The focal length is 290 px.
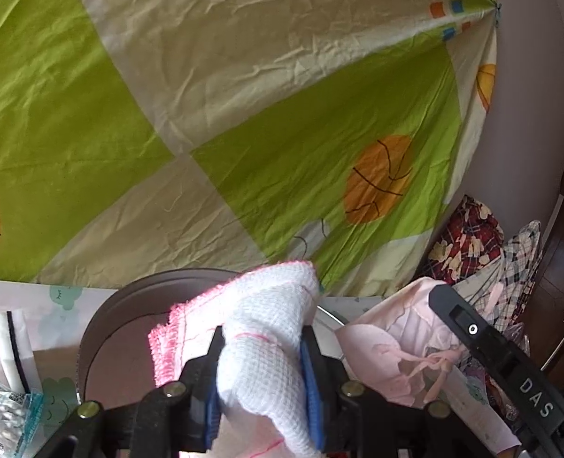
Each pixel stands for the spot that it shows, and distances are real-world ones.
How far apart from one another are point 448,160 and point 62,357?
0.622 metres

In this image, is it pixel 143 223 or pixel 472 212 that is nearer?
pixel 143 223

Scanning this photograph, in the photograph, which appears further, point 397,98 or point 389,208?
point 389,208

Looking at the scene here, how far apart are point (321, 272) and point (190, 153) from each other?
294mm

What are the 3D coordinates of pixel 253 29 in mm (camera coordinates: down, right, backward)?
(-186, -22, -219)

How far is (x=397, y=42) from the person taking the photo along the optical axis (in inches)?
11.61

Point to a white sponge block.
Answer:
(11, 350)

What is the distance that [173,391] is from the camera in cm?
7.2

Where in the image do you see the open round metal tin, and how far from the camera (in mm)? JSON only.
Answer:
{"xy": [107, 332], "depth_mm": 207}

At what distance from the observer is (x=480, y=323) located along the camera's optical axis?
12.5 centimetres

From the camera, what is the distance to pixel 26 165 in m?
0.168

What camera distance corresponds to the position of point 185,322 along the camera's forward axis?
14.3 centimetres

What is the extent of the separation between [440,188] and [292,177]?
305 millimetres

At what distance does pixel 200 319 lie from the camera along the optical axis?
0.140 meters

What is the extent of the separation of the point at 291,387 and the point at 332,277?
1.355 feet

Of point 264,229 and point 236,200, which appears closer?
point 236,200

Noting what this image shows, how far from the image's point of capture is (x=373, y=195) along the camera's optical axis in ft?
1.415

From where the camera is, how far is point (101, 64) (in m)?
0.166

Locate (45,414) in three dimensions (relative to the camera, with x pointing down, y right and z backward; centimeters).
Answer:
(13.6, -18.0, -12.6)
